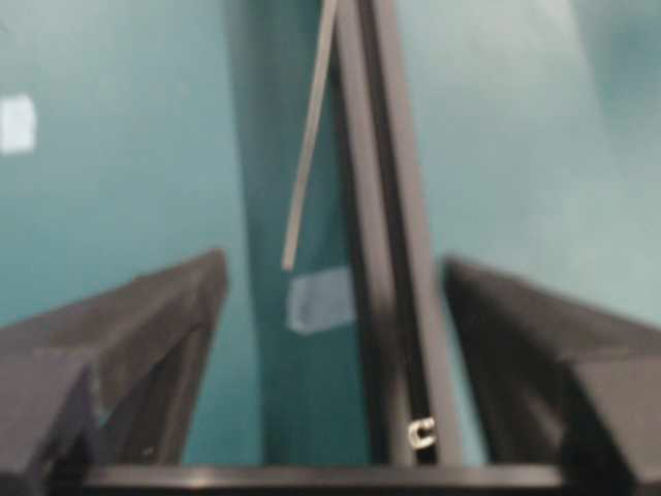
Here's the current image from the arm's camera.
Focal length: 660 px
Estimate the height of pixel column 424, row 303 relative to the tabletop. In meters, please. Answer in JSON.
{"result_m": 0.036}
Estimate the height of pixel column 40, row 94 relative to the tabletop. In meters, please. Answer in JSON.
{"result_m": 0.000}
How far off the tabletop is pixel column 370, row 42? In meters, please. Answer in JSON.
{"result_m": 0.032}
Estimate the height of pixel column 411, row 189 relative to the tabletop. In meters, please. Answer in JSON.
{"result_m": 0.036}
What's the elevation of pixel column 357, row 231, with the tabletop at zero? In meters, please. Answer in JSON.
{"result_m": 0.030}
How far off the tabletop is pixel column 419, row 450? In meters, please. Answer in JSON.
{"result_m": 0.029}
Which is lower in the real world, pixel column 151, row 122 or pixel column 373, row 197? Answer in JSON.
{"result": "pixel column 151, row 122"}
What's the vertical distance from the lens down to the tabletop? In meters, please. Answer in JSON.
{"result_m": 0.199}
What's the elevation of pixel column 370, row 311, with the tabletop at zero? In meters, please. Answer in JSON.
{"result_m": 0.029}
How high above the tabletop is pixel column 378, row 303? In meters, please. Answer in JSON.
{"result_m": 0.032}
